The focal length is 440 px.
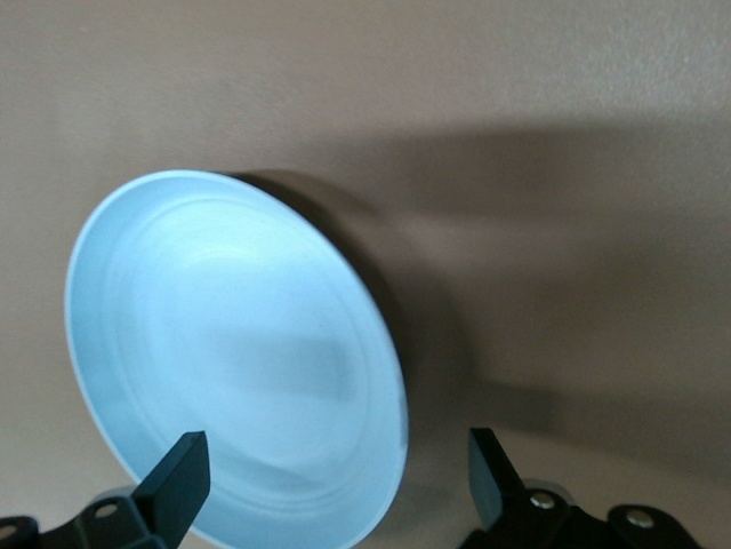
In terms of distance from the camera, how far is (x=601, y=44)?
135 mm

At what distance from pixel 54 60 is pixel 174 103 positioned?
87 mm

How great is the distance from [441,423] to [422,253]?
0.079 metres

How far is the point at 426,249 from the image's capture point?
0.588 ft

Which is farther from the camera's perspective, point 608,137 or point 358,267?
point 358,267

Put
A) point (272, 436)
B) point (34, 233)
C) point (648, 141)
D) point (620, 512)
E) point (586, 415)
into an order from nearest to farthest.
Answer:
point (620, 512), point (648, 141), point (586, 415), point (272, 436), point (34, 233)

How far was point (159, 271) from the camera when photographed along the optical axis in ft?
0.777

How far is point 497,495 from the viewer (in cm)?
11.5

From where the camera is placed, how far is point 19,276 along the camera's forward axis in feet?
1.002

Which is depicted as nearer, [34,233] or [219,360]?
[219,360]

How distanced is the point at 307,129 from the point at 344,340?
0.094m

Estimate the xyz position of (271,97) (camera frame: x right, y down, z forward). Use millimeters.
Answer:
(-42, -76, 189)

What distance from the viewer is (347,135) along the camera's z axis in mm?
179

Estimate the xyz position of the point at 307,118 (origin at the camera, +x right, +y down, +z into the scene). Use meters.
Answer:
(-0.025, -0.066, 0.184)

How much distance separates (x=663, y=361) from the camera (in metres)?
0.154

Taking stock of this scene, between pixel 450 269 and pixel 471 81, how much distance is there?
6.9 cm

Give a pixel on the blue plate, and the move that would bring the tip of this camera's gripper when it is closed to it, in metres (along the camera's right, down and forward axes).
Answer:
(227, 344), offset (-0.064, -0.023, 0.071)

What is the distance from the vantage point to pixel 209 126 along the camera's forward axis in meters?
0.207
